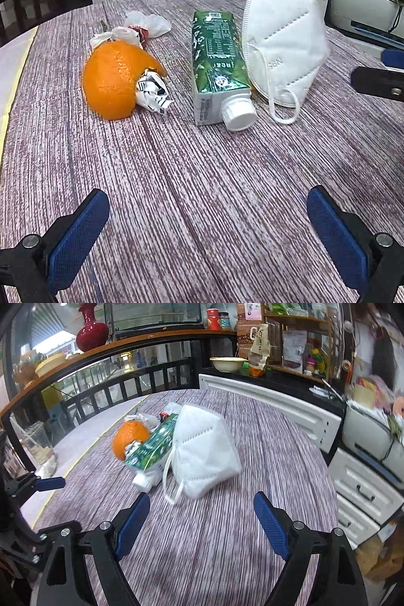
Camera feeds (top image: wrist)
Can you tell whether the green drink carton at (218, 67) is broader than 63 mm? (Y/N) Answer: N
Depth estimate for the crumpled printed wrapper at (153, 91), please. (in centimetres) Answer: 22.9
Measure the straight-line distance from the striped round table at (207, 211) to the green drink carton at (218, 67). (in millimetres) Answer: 114
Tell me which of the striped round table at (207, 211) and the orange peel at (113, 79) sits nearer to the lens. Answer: striped round table
